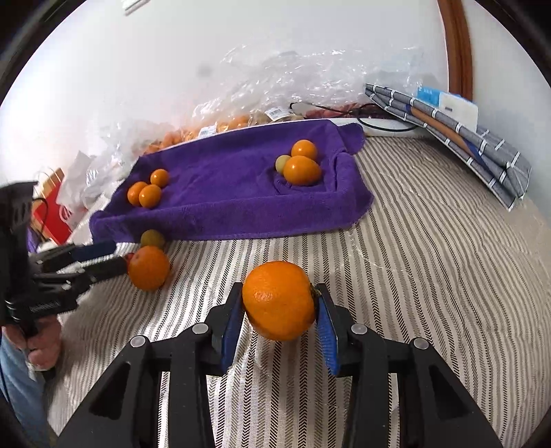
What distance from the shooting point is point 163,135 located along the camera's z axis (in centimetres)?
43.1

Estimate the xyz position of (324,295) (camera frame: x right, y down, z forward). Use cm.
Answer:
(2.3, 3.1, 10.2)

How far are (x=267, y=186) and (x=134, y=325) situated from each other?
195 millimetres

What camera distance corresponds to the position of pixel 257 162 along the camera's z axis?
282mm

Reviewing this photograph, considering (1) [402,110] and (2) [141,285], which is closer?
(2) [141,285]

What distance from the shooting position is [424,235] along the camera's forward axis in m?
0.15

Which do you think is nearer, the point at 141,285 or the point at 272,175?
the point at 141,285

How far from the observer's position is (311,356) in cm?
11.0

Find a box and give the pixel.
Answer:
(459, 110)

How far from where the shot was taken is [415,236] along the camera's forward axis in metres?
0.16

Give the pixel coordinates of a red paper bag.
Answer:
[52,207]

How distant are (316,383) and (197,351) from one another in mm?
73

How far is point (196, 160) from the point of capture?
13.36 inches

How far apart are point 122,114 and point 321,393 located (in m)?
0.75

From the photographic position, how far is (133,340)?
2.45 inches

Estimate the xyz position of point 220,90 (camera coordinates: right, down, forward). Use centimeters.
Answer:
(-13.9, -33.9, 40.7)

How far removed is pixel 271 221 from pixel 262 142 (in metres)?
0.20

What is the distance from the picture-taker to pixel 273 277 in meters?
0.10

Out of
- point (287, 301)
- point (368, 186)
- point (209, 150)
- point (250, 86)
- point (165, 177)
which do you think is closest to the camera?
point (287, 301)
